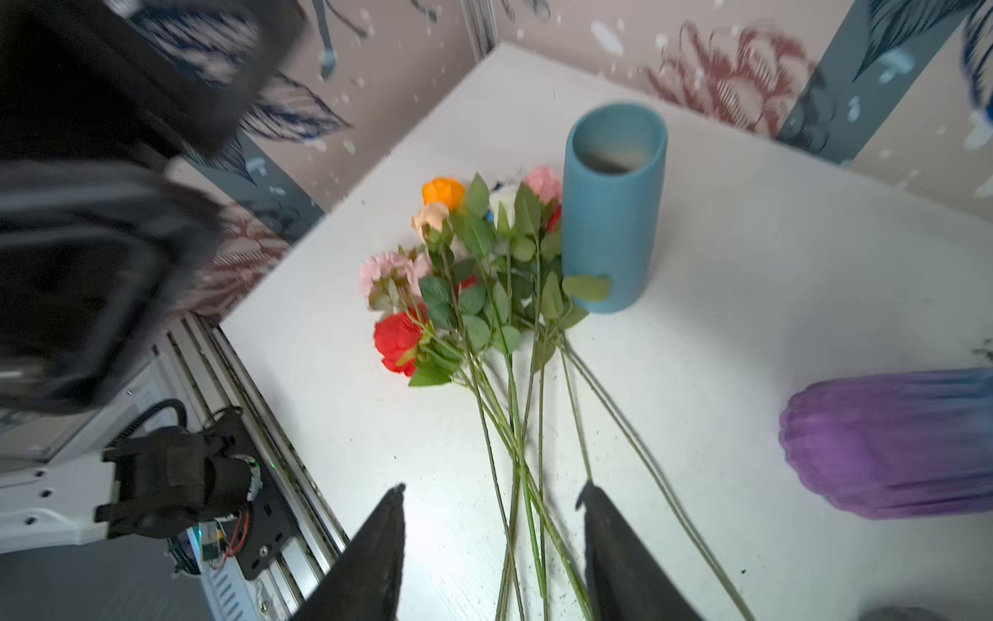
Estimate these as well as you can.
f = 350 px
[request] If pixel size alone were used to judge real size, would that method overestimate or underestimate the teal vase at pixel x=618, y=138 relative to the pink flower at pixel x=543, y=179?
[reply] overestimate
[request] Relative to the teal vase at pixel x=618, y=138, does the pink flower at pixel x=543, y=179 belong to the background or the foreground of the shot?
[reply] the background
